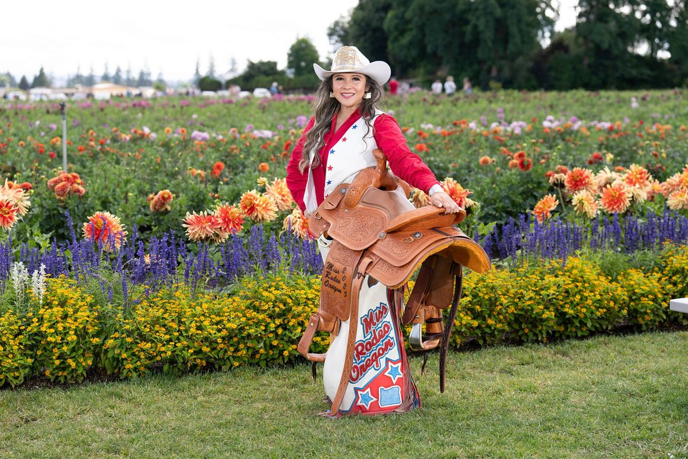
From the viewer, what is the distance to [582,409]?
147 inches

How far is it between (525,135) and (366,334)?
9487 millimetres

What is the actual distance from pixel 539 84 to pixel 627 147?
3281 centimetres

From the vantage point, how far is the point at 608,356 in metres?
4.65

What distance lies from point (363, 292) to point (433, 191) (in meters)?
0.61

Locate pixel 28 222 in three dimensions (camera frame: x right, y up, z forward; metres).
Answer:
(-2.66, 0.06, 6.38)

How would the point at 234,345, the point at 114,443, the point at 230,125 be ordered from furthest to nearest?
the point at 230,125, the point at 234,345, the point at 114,443

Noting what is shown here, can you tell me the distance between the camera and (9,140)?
10625mm

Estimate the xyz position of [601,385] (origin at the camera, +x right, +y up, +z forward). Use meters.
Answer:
(1.39, -0.84, 4.08)

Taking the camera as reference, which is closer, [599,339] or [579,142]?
[599,339]

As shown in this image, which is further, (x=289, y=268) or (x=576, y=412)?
(x=289, y=268)

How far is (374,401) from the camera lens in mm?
3635

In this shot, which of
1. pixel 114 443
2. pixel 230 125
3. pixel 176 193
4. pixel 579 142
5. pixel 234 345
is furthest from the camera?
pixel 230 125

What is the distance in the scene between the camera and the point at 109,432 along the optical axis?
11.8 ft

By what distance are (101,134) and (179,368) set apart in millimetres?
8861

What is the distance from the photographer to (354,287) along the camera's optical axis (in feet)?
11.1

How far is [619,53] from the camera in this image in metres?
41.2

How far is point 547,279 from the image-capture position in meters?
5.05

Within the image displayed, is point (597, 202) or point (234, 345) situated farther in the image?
point (597, 202)

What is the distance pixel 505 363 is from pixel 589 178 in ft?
7.59

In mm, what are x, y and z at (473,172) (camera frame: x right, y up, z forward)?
(1545, 672, 9000)

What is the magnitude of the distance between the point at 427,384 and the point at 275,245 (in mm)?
1483

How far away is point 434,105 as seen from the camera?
67.3 ft
